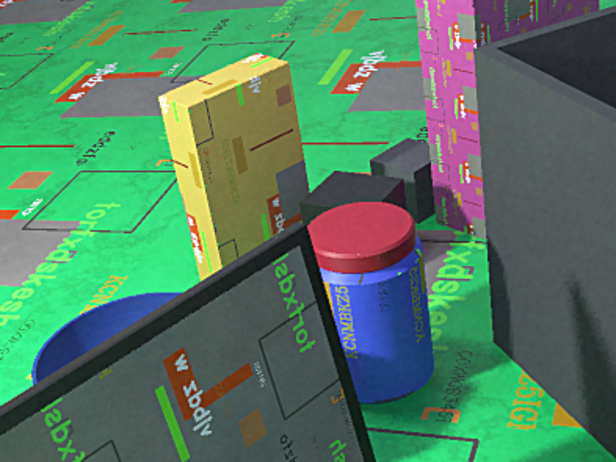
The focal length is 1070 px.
What's the camera depth reading for the jar seen at 376,296?
Answer: 687 mm.
Tell which is farther away: the box seen at 237,157 or the point at 127,61.
Answer: The point at 127,61.
Please identify which of the point at 414,126 and the point at 591,367 is nearest the camera.
Answer: The point at 591,367.
